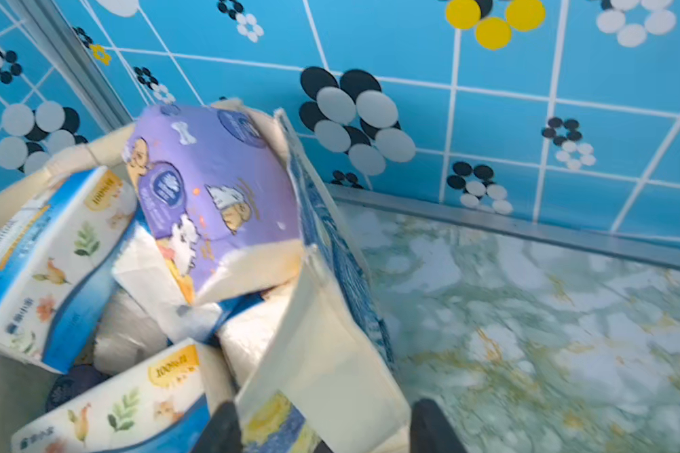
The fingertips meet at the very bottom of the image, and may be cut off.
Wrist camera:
Centering the tool tip on the lavender tissue pack located at (216, 199) calls for a sideways translation of 6.4 centimetres left.
Only counting the approach direction, the lavender tissue pack located at (216, 199) is forward of the fingertip plane by 19.4 centimetres.
